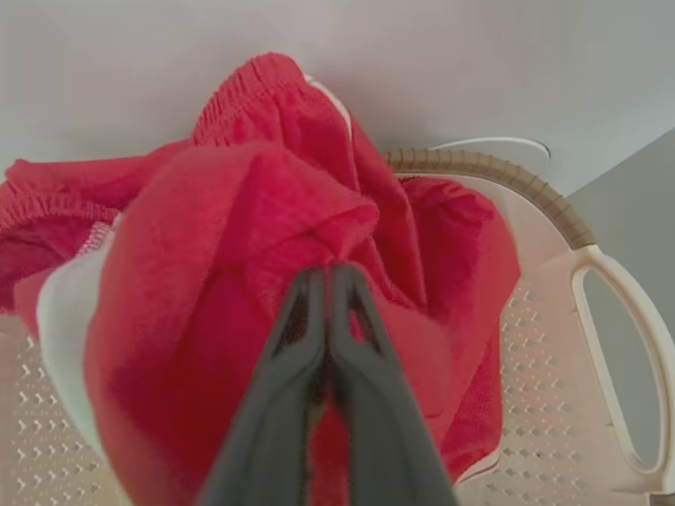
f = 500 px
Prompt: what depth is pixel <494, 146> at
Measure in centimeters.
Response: Approximately 28.9 centimeters.

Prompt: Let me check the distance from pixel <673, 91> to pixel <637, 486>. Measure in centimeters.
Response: roughly 19.1 centimeters

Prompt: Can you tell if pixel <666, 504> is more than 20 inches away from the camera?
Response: No.

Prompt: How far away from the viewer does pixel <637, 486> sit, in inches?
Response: Roughly 8.6 inches.

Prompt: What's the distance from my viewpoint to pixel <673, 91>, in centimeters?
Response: Depth: 24.8 centimeters.

